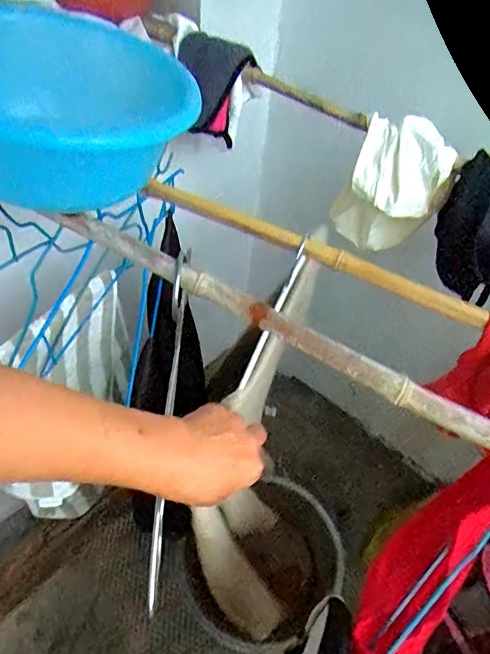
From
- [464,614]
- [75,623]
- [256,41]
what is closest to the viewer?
[464,614]

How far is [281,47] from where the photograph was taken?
869 mm

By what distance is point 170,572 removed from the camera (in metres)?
1.07

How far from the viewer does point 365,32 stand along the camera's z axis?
2.959 ft

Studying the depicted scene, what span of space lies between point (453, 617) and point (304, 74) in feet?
3.08

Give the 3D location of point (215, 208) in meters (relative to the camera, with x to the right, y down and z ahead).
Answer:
(-0.028, -0.114, 0.457)

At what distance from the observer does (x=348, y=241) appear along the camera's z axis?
29.83 inches

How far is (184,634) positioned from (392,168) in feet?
3.38

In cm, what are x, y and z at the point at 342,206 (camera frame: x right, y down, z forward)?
(15.5, -19.1, 75.4)

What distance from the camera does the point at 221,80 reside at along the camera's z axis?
26.33 inches

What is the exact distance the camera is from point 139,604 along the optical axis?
1035mm

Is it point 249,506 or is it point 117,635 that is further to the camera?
point 249,506

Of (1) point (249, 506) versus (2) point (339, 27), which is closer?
(2) point (339, 27)

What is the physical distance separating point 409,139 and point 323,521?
93.2cm

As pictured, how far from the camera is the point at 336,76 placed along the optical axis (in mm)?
938

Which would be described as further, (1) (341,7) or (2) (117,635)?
(2) (117,635)

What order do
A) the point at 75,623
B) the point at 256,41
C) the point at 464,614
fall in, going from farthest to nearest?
the point at 75,623, the point at 256,41, the point at 464,614

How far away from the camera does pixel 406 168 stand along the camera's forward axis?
0.62m

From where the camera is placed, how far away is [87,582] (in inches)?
40.52

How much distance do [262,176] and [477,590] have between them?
883 mm

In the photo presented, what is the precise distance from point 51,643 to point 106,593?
13.6 cm

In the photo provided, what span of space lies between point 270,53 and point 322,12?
0.390 ft

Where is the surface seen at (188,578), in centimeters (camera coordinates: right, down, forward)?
(-12.9, 57.6, 108.4)
